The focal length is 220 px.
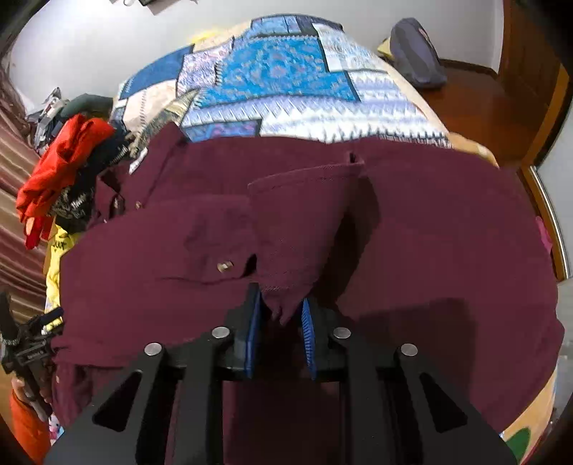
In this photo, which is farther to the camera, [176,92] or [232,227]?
[176,92]

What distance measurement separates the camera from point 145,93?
0.422 m

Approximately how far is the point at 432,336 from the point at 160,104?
0.653m

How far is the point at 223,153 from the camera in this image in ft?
0.680

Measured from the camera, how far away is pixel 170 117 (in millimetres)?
292

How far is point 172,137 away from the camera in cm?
22.7

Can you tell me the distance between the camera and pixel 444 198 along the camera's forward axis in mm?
133

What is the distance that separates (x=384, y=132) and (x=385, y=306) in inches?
7.20

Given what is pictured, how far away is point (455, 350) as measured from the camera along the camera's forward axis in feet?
0.314

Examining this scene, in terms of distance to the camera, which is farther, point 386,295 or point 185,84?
point 185,84

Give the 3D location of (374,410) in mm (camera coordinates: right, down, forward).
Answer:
(26, 47, 43)

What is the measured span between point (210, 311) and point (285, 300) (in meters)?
0.051

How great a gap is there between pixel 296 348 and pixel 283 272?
0.155 feet

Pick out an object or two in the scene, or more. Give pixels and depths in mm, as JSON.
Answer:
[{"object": "button", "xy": [225, 267], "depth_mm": 146}, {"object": "bed", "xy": [286, 72], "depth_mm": 320}]

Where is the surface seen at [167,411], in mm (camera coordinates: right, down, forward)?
(-38, 59, 50)

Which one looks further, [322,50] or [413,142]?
[322,50]

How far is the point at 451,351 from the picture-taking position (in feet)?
0.315

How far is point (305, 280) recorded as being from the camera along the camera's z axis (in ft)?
0.356
